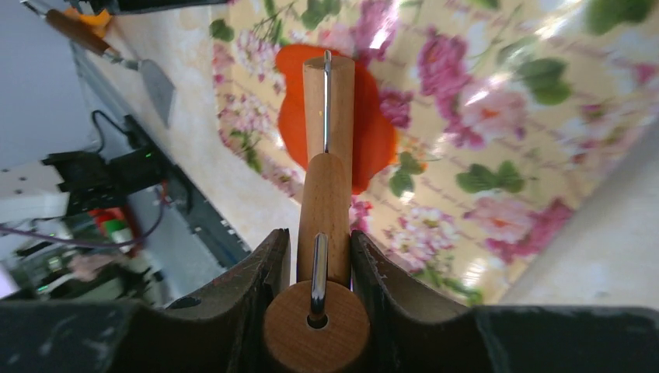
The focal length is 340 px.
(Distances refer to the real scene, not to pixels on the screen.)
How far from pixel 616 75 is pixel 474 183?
0.08 meters

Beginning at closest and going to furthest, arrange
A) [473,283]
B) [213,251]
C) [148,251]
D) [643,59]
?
[643,59]
[473,283]
[213,251]
[148,251]

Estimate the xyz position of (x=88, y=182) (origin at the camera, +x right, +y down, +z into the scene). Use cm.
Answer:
(-33.6, -0.9, 46.3)

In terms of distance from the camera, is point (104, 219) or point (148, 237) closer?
point (148, 237)

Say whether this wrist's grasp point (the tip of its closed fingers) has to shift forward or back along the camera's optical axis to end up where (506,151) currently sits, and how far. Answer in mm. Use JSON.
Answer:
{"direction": "forward", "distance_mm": 28}

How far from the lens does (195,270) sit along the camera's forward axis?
675 millimetres

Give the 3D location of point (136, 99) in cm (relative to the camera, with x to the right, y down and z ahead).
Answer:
(-30.6, -14.1, 52.7)

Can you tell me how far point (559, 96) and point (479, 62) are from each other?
1.58 inches

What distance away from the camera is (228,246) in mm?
509

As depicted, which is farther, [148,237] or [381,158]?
[148,237]

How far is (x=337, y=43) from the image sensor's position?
8.66 inches

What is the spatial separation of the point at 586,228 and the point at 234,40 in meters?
0.29

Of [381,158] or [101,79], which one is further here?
[101,79]

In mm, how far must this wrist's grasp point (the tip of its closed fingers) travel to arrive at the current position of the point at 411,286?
69

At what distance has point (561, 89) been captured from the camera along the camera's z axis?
0.493 feet

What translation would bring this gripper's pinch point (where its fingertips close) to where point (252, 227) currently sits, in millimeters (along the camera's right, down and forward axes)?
(-95, 29, 284)

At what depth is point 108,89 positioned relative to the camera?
60.5 centimetres

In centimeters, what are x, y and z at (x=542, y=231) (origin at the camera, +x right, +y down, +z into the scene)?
(11.6, 2.3, 18.2)

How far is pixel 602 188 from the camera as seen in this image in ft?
0.52

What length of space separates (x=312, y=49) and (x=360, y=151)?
7.9 cm

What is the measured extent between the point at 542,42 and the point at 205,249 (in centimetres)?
55.9

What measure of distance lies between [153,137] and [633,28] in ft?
1.92

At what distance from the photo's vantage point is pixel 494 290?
22.0 cm

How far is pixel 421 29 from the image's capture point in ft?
0.59

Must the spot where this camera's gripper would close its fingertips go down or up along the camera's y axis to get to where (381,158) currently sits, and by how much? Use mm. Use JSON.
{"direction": "up", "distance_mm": 42}

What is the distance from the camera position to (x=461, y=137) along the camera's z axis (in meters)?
0.19

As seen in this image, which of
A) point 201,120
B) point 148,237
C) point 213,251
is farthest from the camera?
point 148,237
